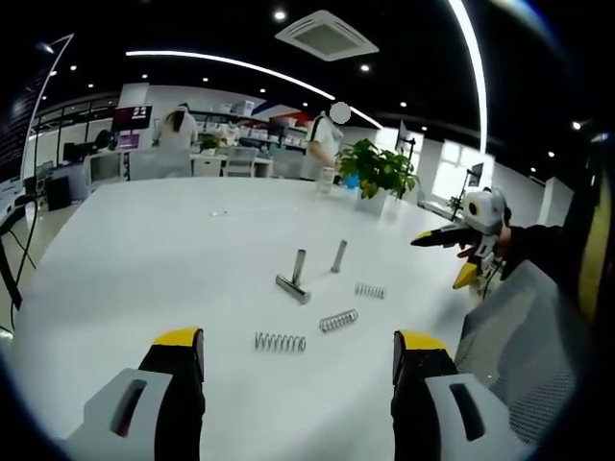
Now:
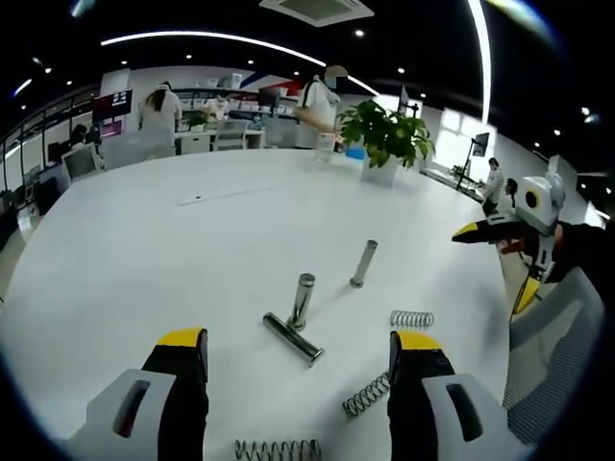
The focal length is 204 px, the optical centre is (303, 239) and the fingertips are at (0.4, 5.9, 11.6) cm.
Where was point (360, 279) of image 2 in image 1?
[337, 268]
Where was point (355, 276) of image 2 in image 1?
[333, 265]
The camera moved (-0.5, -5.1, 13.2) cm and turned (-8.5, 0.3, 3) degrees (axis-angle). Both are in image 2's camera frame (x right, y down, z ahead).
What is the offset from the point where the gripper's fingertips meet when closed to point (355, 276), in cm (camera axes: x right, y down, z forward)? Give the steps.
In image 1: (333, 265)
Lens distortion: small
Without the rotation = (333, 265) rotated by (8.5, -0.3, -3) degrees = (332, 233)
Shift in y = 233 - 276 = -43 px
Pixels from centre = 233 - 239 = -6 px
Depth = (focal length * move down - pixels from centre * move ahead) / shift = (204 * (-5.1) - (-6) * 13.2) / (-43) = (-1040.4 - (-79.2)) / (-43) = -961.2 / (-43) = 22.4 cm
Right of the camera ≈ 5.9 cm
Down from the camera ≈ 4.2 cm
From the fingertips = (right, down, depth) - fingertips = (5.9, 4.2, 22.4) - (0.4, 5.9, 11.6) = (5.5, -1.7, 10.8) cm
Between the fingers? no
